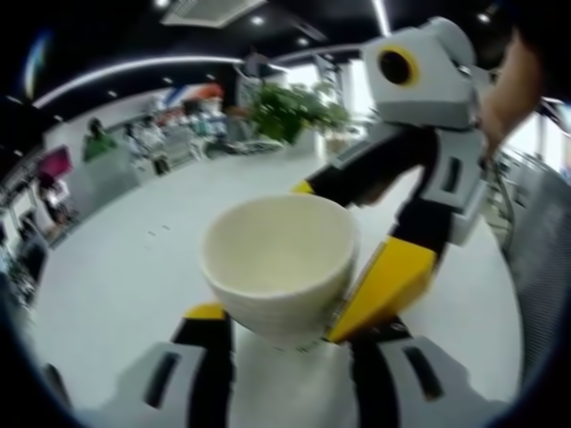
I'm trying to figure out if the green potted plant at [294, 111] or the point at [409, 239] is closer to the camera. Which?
the point at [409, 239]
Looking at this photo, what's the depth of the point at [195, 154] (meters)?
2.533 m
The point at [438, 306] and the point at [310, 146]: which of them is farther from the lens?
the point at [310, 146]
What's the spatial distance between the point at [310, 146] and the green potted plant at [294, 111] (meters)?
0.167 m
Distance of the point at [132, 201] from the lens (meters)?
0.521 m
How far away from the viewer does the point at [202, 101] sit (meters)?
3.161 m
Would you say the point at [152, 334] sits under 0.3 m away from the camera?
yes
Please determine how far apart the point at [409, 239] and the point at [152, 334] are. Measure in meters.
0.239 m
